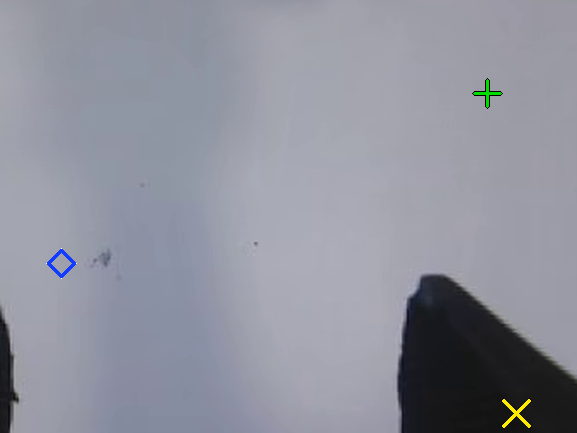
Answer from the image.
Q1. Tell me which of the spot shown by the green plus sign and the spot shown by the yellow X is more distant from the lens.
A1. spot shown by the green plus sign

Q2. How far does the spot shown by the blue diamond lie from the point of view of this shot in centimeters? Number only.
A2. 31.0

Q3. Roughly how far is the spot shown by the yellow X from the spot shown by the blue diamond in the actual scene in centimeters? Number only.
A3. 24.7

